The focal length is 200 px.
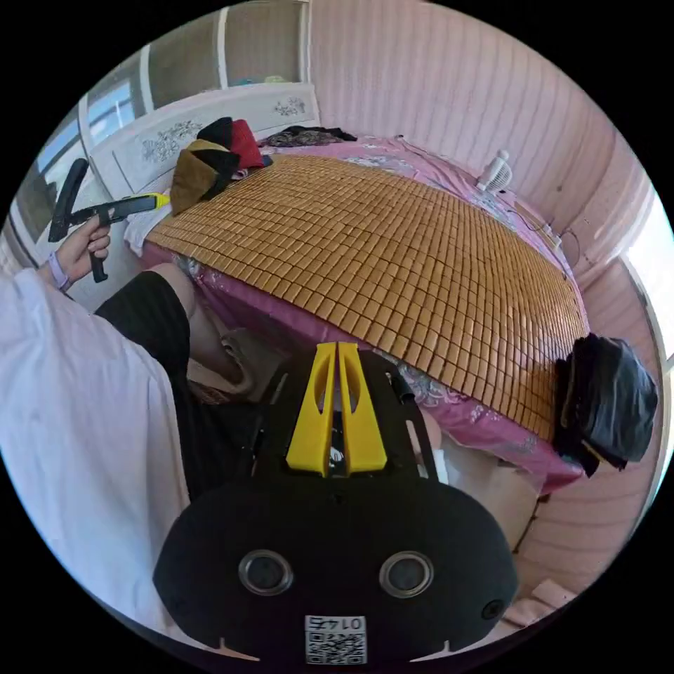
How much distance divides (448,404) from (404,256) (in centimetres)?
31.8

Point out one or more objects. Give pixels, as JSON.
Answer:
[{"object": "white cloth", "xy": [141, 227]}]

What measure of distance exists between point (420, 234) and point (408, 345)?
32.5 centimetres

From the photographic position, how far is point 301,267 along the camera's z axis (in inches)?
14.48

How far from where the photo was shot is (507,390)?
283 millimetres

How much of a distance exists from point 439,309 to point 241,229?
1.650 ft

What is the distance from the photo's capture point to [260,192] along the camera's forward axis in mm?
512

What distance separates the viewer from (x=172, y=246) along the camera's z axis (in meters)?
0.408

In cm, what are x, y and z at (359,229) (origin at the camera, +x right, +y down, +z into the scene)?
(5.5, -27.2, 43.2)

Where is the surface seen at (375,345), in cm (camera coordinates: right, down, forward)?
(6.1, 0.5, 31.1)

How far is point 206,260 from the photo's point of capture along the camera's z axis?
1.247 ft

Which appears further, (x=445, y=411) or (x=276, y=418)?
(x=445, y=411)

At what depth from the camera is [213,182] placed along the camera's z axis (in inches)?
18.65

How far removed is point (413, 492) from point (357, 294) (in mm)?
331

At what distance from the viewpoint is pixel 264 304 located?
362mm

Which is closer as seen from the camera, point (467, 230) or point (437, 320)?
point (437, 320)

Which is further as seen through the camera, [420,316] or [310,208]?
[310,208]

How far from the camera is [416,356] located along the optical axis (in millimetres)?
306
